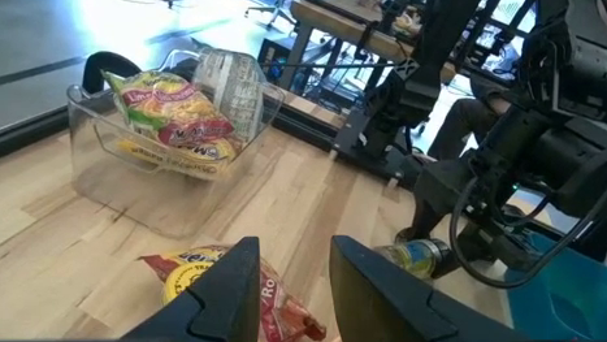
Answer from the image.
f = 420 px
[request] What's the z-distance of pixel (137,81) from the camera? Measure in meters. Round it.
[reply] 0.46
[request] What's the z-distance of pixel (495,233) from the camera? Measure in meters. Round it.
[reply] 0.43
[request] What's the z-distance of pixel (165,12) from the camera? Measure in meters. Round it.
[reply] 4.02
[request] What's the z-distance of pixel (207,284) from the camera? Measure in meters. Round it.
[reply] 0.07
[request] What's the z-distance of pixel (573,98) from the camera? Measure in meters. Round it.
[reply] 0.41
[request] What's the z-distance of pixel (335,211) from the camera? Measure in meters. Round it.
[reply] 0.58
